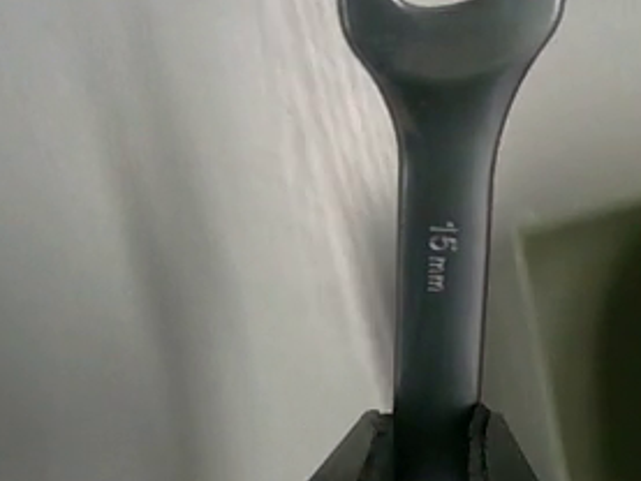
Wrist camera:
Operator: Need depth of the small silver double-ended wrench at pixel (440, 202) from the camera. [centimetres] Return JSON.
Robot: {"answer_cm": 13.0}
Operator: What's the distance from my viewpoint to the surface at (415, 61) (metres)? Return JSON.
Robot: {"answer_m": 0.126}
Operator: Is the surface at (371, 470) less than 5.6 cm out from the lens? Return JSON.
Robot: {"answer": false}
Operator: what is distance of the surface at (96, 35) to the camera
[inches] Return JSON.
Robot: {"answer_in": 11.6}
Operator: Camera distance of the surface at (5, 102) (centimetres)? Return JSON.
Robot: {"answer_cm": 29.2}
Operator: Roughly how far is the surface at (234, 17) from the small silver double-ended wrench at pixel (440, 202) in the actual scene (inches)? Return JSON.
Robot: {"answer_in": 7.4}
